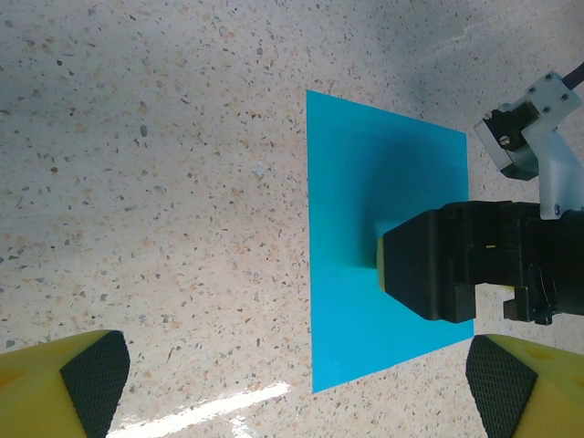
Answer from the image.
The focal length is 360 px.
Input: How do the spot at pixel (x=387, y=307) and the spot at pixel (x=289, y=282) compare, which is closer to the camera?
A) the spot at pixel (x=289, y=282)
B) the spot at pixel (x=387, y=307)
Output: A
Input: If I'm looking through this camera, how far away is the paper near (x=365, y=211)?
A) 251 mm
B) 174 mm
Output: A
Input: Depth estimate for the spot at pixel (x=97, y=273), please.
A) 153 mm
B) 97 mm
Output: A
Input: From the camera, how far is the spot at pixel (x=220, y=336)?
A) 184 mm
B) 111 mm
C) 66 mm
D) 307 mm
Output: A
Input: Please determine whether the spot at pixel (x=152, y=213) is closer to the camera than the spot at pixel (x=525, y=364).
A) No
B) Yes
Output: A
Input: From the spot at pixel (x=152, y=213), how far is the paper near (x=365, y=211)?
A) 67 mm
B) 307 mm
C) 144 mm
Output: C
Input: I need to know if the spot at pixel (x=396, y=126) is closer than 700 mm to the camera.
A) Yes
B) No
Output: A
